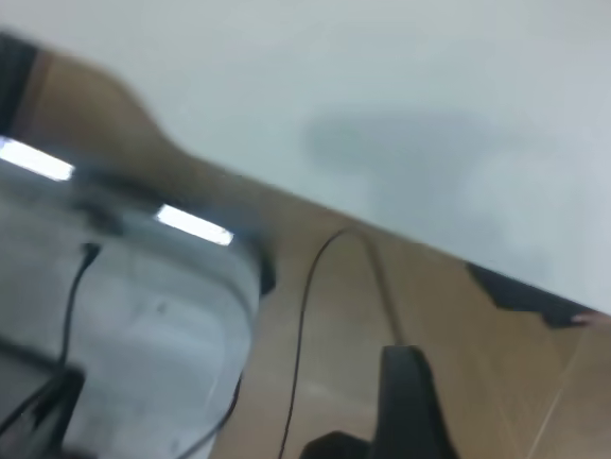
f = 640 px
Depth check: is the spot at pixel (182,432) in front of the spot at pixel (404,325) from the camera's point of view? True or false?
true
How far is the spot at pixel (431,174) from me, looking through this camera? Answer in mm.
362 mm
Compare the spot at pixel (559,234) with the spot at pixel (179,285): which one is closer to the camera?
the spot at pixel (559,234)
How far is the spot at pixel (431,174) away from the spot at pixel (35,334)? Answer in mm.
475 mm
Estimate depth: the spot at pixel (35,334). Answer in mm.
657 mm
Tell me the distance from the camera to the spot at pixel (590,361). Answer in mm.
1262 mm
